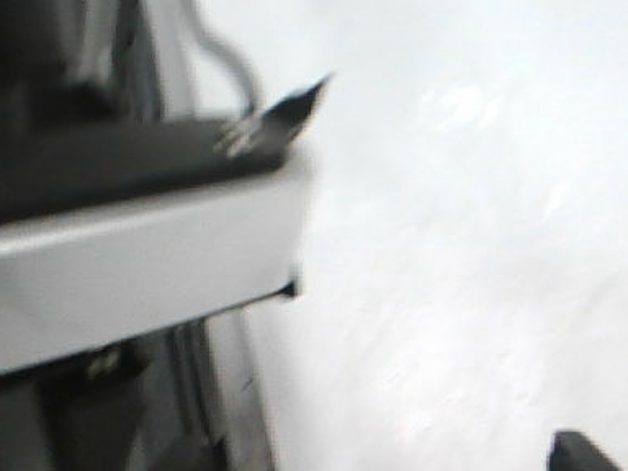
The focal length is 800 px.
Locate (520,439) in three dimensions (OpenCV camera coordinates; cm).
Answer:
(8.0, 7.9, 30.1)

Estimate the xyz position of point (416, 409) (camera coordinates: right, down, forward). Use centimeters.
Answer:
(4.2, 7.2, 32.6)

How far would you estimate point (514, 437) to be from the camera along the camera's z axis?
30.3cm

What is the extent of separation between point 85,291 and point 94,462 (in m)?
0.100

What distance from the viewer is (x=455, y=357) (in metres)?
0.326

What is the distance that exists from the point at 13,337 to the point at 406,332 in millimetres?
228

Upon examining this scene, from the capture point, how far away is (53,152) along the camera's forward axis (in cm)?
14.9

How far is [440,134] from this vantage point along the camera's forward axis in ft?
1.204

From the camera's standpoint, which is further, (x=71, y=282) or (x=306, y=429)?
(x=306, y=429)

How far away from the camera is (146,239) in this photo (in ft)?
0.445

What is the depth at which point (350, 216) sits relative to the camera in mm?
376

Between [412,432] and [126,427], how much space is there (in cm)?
14.1

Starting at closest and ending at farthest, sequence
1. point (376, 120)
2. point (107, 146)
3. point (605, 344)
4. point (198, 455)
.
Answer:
point (198, 455) → point (107, 146) → point (605, 344) → point (376, 120)

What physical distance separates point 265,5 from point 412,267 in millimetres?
188

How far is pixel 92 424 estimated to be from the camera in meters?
0.214

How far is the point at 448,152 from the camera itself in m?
0.361

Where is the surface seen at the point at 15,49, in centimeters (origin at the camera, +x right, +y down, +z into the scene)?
(-6.6, -4.1, 18.8)

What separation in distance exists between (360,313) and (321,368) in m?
0.030

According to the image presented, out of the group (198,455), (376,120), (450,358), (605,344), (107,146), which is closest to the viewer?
(198,455)

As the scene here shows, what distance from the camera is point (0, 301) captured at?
0.415 ft

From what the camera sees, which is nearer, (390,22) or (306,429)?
(306,429)

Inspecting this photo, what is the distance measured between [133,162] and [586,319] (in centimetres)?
21.4

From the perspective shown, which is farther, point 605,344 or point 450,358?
point 450,358
